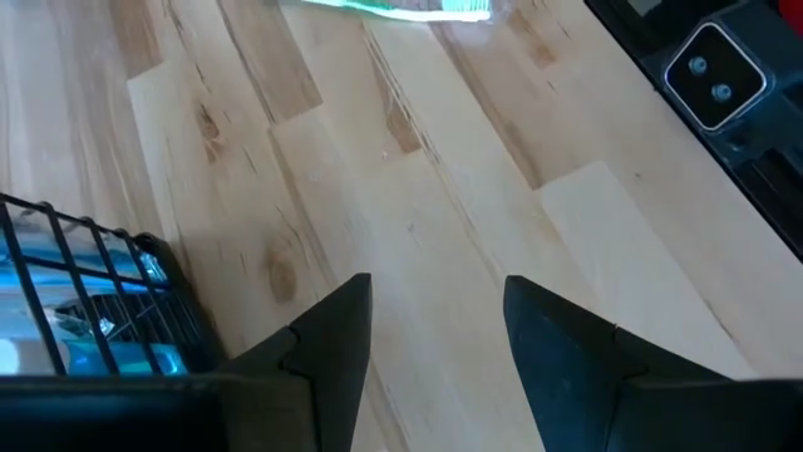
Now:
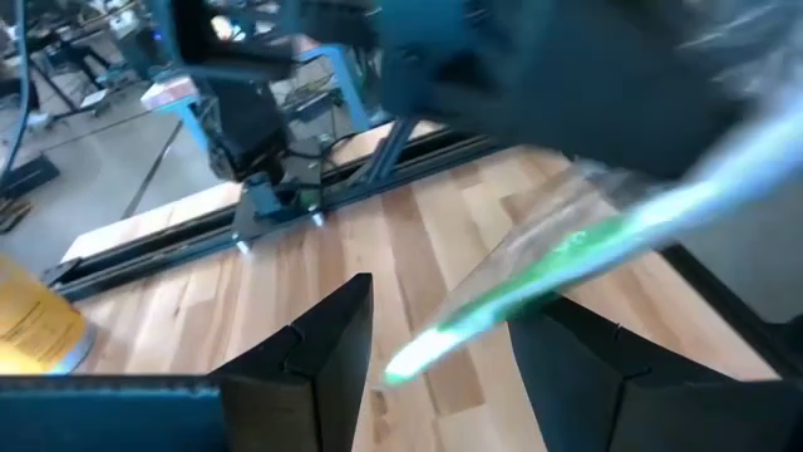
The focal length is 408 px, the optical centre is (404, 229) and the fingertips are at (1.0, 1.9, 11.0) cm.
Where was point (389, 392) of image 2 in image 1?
[216, 110]
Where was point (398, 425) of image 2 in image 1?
[231, 142]
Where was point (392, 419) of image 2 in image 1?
[223, 140]
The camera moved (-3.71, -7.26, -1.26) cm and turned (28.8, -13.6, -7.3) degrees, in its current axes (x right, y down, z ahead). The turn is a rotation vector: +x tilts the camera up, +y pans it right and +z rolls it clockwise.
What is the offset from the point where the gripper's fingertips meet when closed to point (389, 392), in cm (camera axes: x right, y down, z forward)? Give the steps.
Same point in image 1: (216, 110)
Lens distortion: small
Without the rotation = (216, 110) rotated by (-28.8, 13.6, 7.3) degrees = (330, 306)
Shift in y = 306 - 392 = -86 px
Pixels from centre = 306 - 229 = 77 px
Depth = (focal length * move down - pixels from centre * move ahead) / shift = (408 * (-7.26) - 77 * (-1.26)) / (-86) = (-2962.08 - (-97.02)) / (-86) = -2865.06 / (-86) = 33.3 cm
Right of the camera = (x - centre x) * depth / focal length = (389 - 404) * 33.3 / 408 = -1.2 cm
Down from the camera = (y - centre y) * depth / focal length = (392 - 229) * 33.3 / 408 = 13.3 cm
Offset = (right, down, depth) - fingertips = (-1.2, 13.3, 33.3) - (1.0, 1.9, 11.0) = (-2.2, 11.4, 22.3) cm
Between the fingers? no
